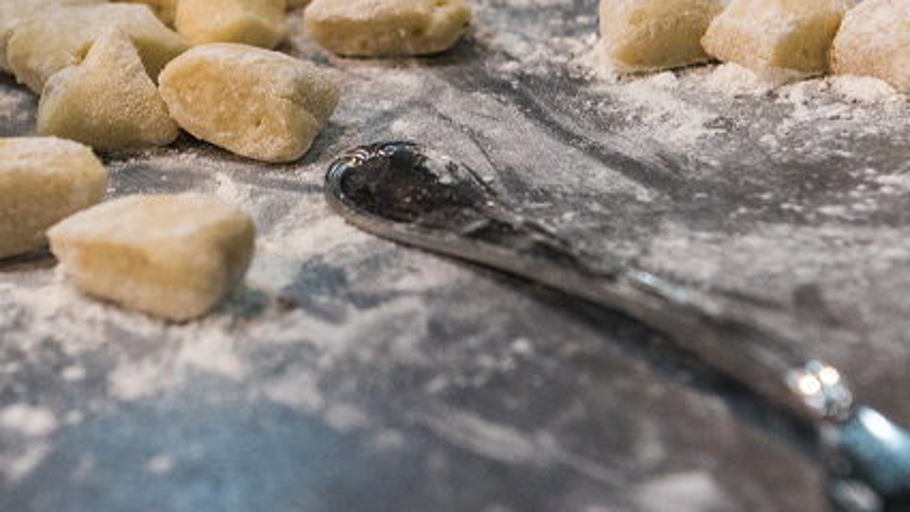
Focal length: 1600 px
Query: Give an estimate of the overall length of the small dough ball located at column 157, row 251.
A: 2.9 centimeters
B: 1.8 centimeters
Result: A
Query: How wide is the small dough ball located at column 157, row 251 where the fingers would close on it?
A: 1.8 centimeters
B: 3.1 centimeters
C: 5.2 centimeters
D: 9.0 centimeters
Result: A
Query: From the camera, how far is the small dough ball located at column 157, row 251?
A: 12.6 centimeters
B: 42.0 centimeters
C: 23.0 centimeters
D: 6.9 centimeters
Result: C
Query: distance from the small dough ball located at column 157, row 251 to the silver fork handle located at column 656, row 307?
A: 7.2 centimeters
B: 4.2 centimeters
Result: A
